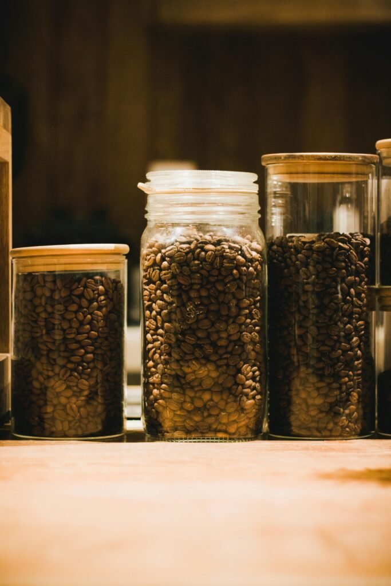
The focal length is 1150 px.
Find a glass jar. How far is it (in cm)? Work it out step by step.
Position in the image: (320, 293)
Edge pixels: (320, 153), (320, 436)
Span in the image = 436 - 153 = 283 px
True span ≈ 24.1 cm
Depth = focal length · true span / span in the image = 1150 · 24.1 / 283 = 97.9 cm
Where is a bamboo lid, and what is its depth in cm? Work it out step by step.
Position in the image: (68, 258)
Edge pixels: (12, 258), (128, 250)
Span in the image = √((128 - 12)² + (258 - 250)²) = 116 px
True span ≈ 9.9 cm
Depth = focal length · true span / span in the image = 1150 · 9.9 / 116 = 98.1 cm
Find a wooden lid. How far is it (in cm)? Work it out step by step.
Position in the image: (68, 250)
Edge pixels: (10, 252), (128, 248)
Span in the image = √((128 - 10)² + (252 - 248)²) = 118 px
True span ≈ 10.0 cm
Depth = focal length · true span / span in the image = 1150 · 10.0 / 118 = 97.5 cm
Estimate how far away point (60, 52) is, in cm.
119.7
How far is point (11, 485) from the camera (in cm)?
82.4
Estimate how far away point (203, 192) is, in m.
0.98
